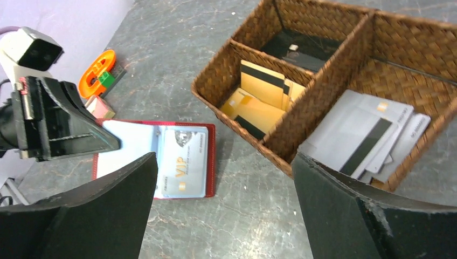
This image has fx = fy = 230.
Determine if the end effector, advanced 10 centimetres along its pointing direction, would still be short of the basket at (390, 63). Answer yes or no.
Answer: yes
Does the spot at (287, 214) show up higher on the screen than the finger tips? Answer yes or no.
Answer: no
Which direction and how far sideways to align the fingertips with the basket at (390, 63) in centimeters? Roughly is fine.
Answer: right by 20 centimetres
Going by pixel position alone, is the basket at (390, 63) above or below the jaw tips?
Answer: above
